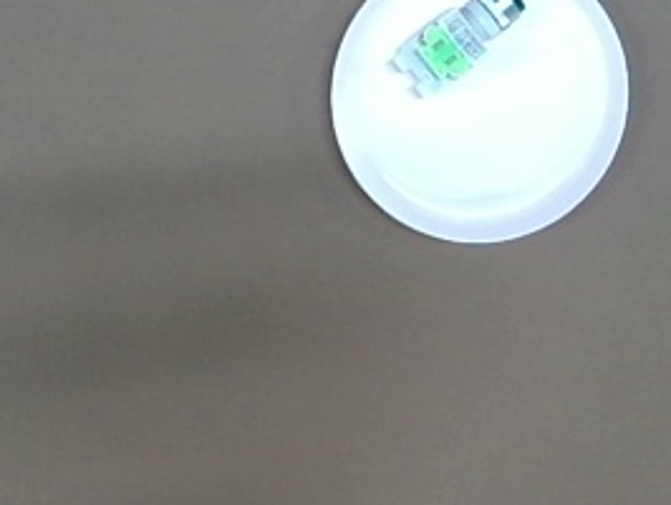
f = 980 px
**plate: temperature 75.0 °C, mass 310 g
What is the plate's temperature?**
75.0 °C

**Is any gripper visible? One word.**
No

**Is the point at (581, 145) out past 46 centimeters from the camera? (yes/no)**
yes

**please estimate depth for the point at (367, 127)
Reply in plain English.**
The z-distance from the camera to the point at (367, 127) is 61.8 centimeters.

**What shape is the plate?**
The plate is round.

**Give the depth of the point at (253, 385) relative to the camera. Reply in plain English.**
Relative to the camera, the point at (253, 385) sits at a depth of 66.7 centimeters.

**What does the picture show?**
A round white plate on a plain brownish-grey surface holds a small grey device with a bright green section.

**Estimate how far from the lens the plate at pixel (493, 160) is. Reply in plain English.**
The z-distance from the camera to the plate at pixel (493, 160) is 62.2 centimeters.

